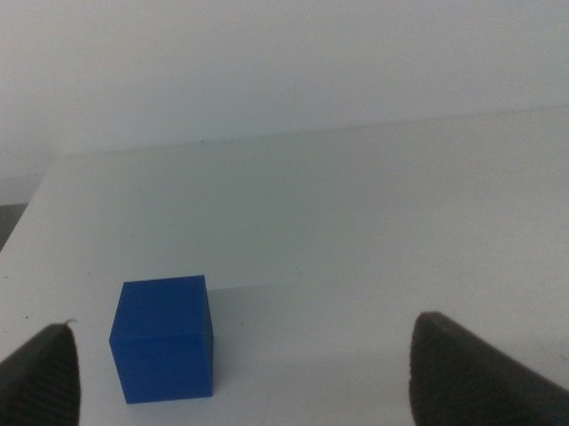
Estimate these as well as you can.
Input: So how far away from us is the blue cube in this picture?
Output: ~28.6 cm
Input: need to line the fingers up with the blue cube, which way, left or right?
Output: Left
